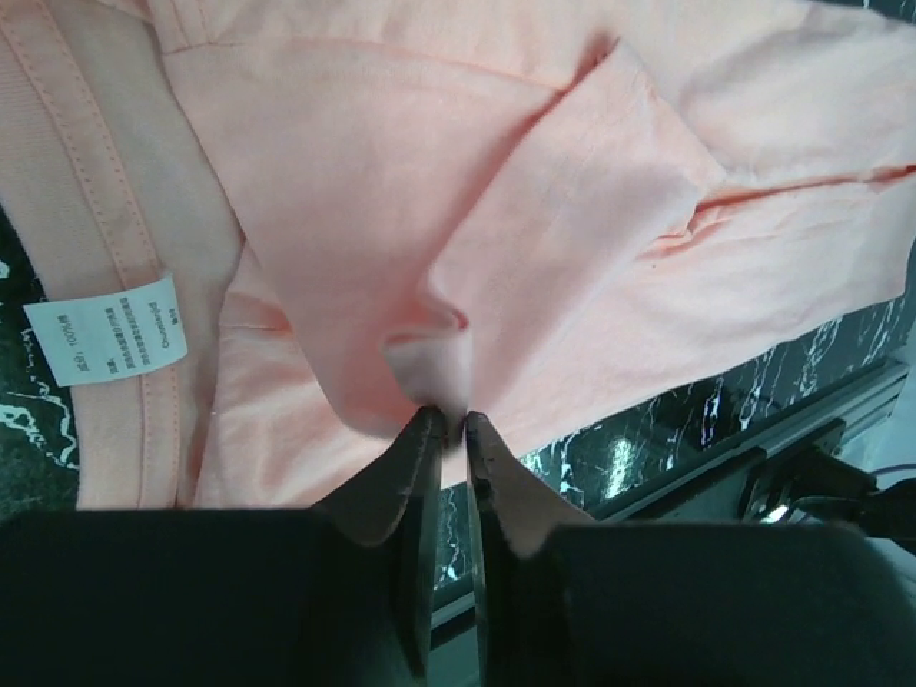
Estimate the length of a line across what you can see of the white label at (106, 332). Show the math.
Physical size ≈ 2.4 cm
Endpoints: (99, 297), (117, 378)
Size in pixels = √((117 - 99)² + (378 - 297)²) = 83 px
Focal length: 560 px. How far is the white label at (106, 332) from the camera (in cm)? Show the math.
Depth = focal length × physical size / size in pixels = 560 × 2.4 / 83 = 16.2 cm
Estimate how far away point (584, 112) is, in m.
0.217
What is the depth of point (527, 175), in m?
0.212
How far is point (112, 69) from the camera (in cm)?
13.7
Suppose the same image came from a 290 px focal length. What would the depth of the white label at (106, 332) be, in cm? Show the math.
Depth = focal length × physical size / size in pixels = 290 × 2.4 / 83 = 8.4 cm
